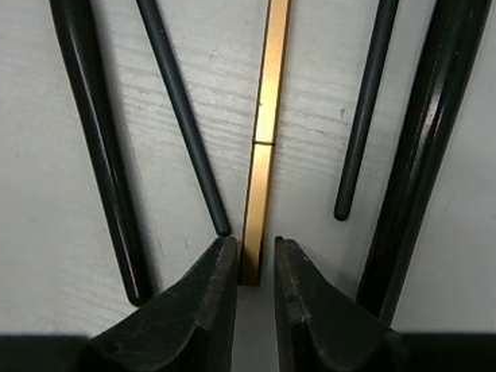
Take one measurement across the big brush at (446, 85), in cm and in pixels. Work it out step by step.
Real size ≈ 1.4 cm
Opposite edges: (415, 75), (465, 91)
Apparent size = √((465 − 415)² + (91 − 75)²) = 52 px
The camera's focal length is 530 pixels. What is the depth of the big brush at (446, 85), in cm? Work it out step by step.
Distance from the camera = focal length × real size / apparent size = 530 × 1.4 / 52 = 14.3 cm
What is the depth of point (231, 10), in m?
0.155
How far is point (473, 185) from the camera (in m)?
0.147
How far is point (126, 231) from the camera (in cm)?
14.9
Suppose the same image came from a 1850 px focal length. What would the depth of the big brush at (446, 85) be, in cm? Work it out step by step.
Distance from the camera = focal length × real size / apparent size = 1850 × 1.4 / 52 = 49.8 cm
